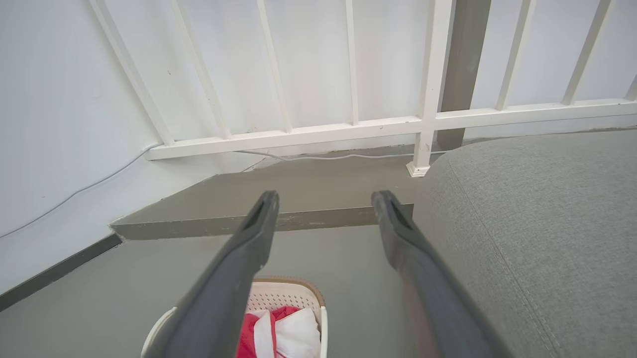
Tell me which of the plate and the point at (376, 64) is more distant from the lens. not found
